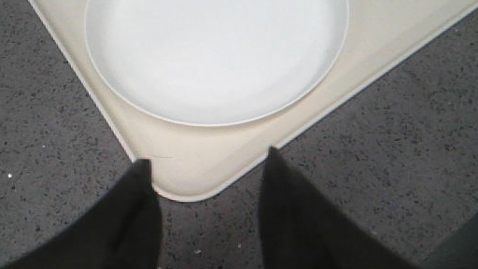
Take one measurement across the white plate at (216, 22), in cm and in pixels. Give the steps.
True size: about 18.4 cm
Opposite edges: (85, 19), (347, 19)
Size in the image = 347 - 85 = 262 px
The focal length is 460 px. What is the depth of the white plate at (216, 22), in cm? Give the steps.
Depth = focal length * true size / size in the image = 460 * 18.4 / 262 = 32.3 cm
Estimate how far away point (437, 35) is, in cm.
31.6
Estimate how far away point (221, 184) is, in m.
0.274
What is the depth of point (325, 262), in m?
0.076
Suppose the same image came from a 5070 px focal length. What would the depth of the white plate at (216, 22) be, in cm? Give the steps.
Depth = focal length * true size / size in the image = 5070 * 18.4 / 262 = 356.1 cm
